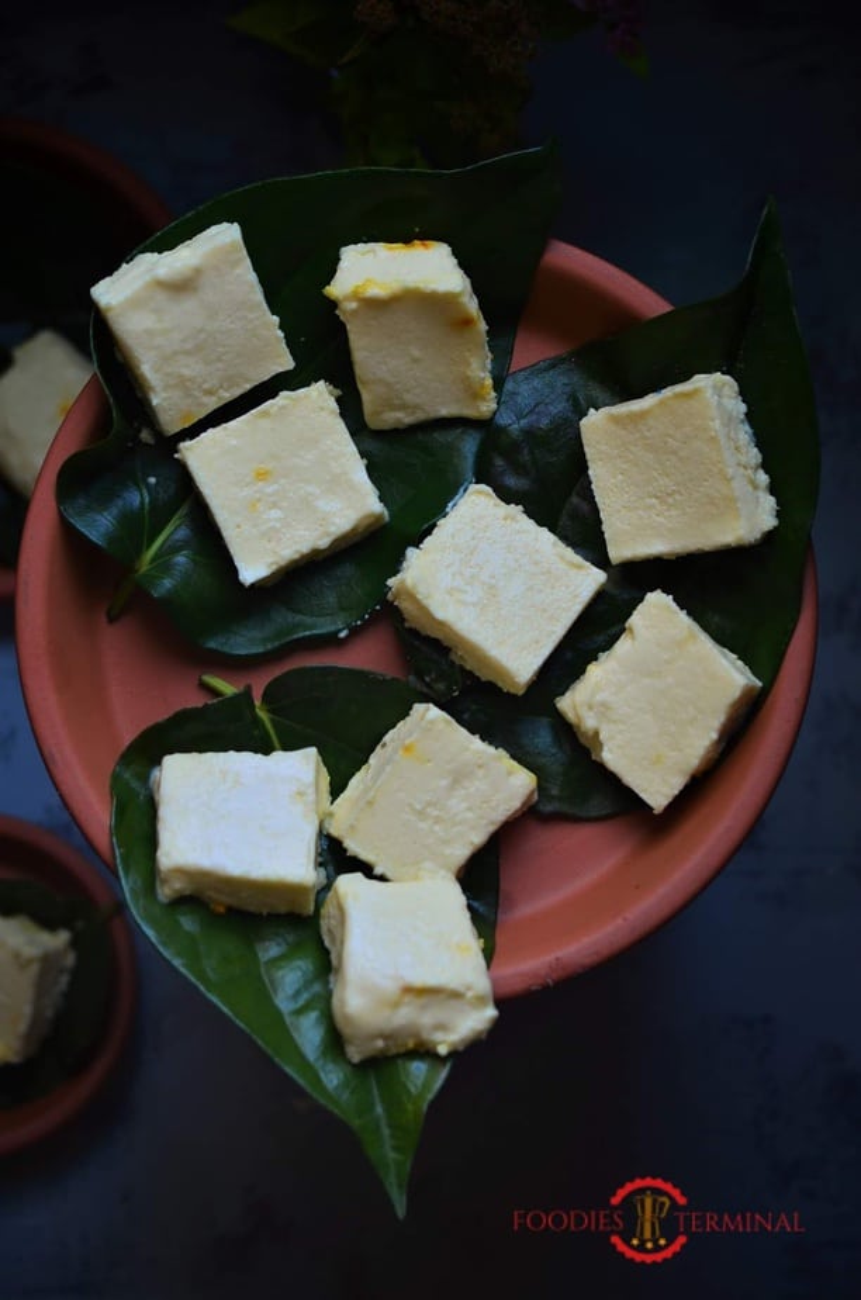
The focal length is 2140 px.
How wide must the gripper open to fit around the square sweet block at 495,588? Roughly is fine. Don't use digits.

Thirty-seven millimetres

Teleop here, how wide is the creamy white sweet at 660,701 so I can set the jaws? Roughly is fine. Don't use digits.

Thirty-four millimetres

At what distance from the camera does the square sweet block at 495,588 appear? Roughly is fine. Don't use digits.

Four hundred sixty-nine millimetres

